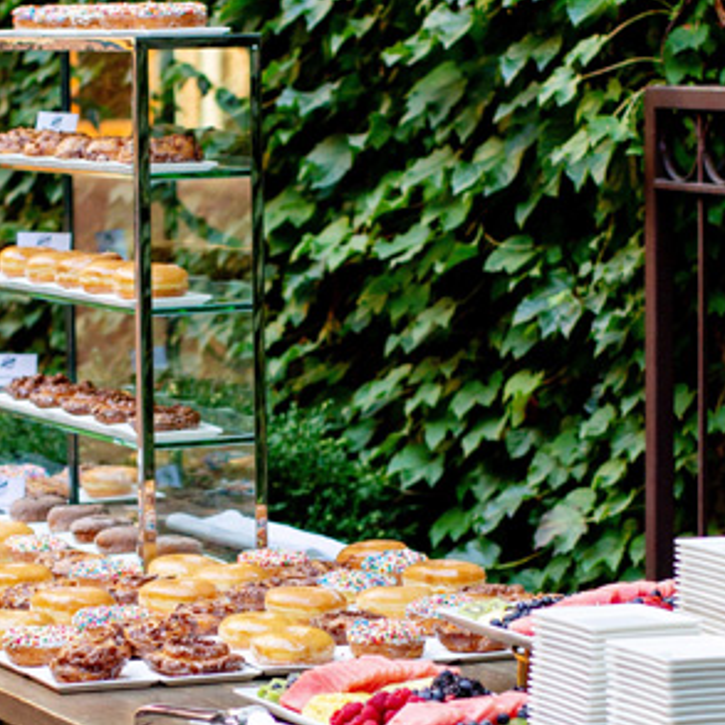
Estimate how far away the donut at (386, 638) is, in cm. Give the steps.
Endpoints: (346, 636), (426, 640)
Real span ≈ 13.1 cm
Span in pixels = √((426 − 346)² + (640 − 636)²) = 80 px
Focal length ≈ 2740 px
Depth = focal length × real span / span in pixels = 2740 × 13.1 / 80 = 448.7 cm
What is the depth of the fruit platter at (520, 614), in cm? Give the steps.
Endpoints: (453, 628), (675, 592)
Real span ≈ 37.3 cm
Span in pixels = √((675 − 453)² + (628 − 592)²) = 225 px
Depth = focal length × real span / span in pixels = 2740 × 37.3 / 225 = 454.2 cm
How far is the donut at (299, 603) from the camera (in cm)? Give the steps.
Endpoints: (264, 597), (344, 608)
Real span ≈ 13.7 cm
Span in pixels = √((344 − 264)² + (608 − 597)²) = 81 px
Depth = focal length × real span / span in pixels = 2740 × 13.7 / 81 = 463.4 cm
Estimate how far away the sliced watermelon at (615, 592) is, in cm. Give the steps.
Endpoints: (555, 599), (675, 598)
Real span ≈ 18.3 cm
Span in pixels = √((675 − 555)² + (599 − 598)²) = 120 px
Depth = focal length × real span / span in pixels = 2740 × 18.3 / 120 = 417.9 cm
